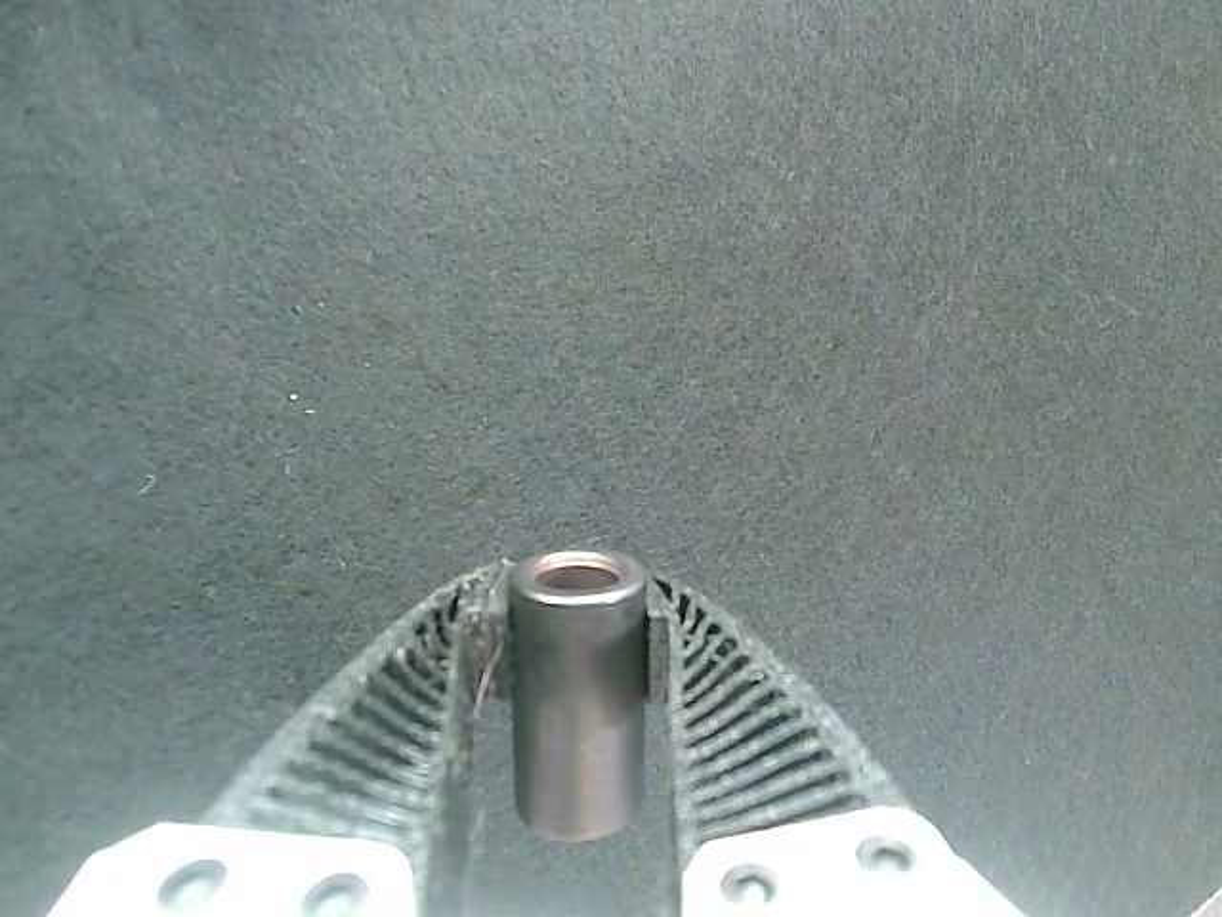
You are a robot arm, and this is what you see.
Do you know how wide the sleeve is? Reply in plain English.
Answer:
About 0.020 meters.
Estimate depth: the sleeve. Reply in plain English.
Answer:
That's 0.122 meters.
